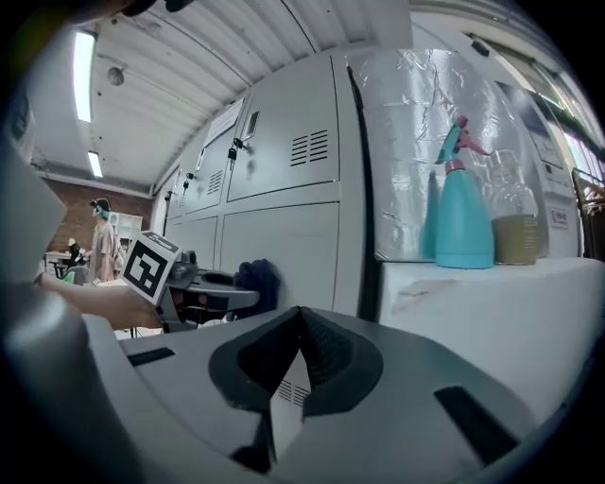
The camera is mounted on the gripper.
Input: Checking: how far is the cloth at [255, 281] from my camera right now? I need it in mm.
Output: About 204 millimetres.
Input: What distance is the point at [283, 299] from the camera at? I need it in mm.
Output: About 218 millimetres.
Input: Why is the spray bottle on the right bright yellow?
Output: The spray bottle isn't yellow; it's turquoise.
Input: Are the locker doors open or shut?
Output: Shut
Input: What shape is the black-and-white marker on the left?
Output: Square
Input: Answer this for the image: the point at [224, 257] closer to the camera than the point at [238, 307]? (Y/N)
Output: N.
